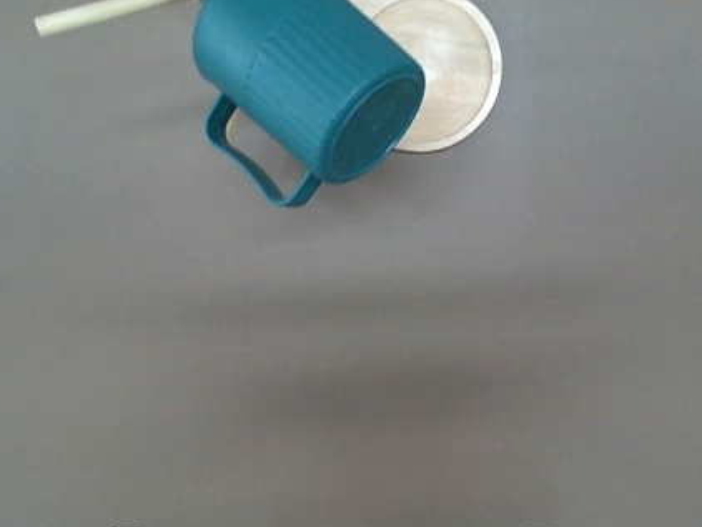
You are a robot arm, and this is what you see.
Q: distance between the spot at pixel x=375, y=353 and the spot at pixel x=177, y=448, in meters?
roughly 0.221 m
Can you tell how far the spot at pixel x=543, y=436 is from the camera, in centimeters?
roughly 60.7 cm
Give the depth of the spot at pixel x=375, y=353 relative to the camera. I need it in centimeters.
roughly 60.7 cm
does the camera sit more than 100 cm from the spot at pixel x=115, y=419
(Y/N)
N
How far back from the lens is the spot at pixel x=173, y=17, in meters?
roughly 0.575 m
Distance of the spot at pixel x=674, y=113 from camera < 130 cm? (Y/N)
Y
